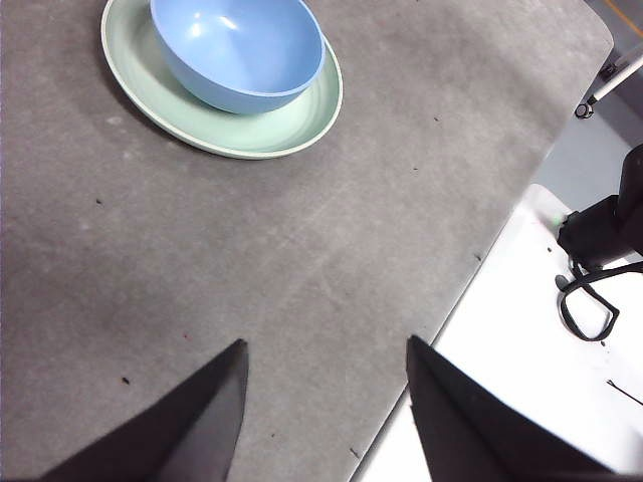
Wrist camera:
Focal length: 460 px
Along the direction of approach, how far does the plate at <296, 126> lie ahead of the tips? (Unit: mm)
315 millimetres
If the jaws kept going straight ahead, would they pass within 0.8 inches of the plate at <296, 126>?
no
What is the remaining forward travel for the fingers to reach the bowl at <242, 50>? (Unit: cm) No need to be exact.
35 centimetres
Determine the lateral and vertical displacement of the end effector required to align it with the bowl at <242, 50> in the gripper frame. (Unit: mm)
left by 80 millimetres, up by 88 millimetres
